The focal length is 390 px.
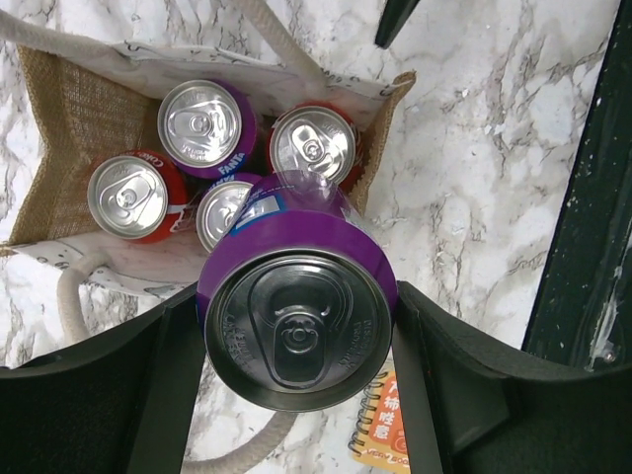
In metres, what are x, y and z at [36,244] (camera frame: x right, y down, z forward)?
(-0.170, 0.001, 0.230)

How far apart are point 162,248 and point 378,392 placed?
0.238 m

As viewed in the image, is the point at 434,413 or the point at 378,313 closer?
the point at 434,413

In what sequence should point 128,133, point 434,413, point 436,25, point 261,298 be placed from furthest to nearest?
point 436,25, point 128,133, point 261,298, point 434,413

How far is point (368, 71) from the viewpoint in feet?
1.129

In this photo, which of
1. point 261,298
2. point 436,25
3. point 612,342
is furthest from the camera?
point 612,342

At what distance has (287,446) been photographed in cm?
39.4

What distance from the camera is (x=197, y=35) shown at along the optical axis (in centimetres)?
34.6

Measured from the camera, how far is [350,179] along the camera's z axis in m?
0.252

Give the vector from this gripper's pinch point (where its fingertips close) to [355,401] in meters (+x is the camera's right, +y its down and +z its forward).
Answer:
(0.043, 0.140, 0.235)

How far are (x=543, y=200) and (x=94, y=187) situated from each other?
367 millimetres

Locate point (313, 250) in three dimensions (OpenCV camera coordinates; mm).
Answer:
(-2, 2, 106)

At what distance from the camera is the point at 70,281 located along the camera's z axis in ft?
0.692

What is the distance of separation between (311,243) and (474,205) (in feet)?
0.949

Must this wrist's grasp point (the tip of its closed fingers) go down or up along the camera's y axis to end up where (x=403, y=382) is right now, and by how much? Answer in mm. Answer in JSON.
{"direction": "down", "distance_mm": 25}

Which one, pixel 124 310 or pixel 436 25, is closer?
pixel 436 25

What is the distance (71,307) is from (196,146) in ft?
0.383

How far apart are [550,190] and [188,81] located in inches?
12.58

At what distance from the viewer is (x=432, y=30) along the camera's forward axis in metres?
0.338

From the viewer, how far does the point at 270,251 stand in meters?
0.106

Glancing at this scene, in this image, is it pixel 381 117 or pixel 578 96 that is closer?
pixel 381 117

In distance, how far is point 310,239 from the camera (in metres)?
0.109

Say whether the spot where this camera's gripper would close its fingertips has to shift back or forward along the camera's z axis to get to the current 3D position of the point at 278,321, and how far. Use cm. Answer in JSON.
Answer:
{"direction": "back", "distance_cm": 3.9}

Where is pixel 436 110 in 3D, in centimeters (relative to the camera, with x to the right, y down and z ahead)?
(10.5, -11.9, 34.6)

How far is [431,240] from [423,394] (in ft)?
0.918

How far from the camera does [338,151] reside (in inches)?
9.53

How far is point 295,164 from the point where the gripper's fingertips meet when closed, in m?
0.116
